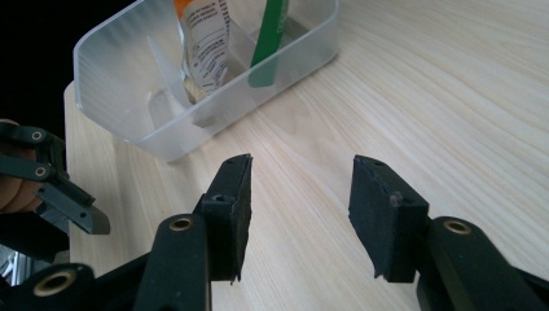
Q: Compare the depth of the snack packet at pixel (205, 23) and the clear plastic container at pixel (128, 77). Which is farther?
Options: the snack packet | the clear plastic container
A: the clear plastic container
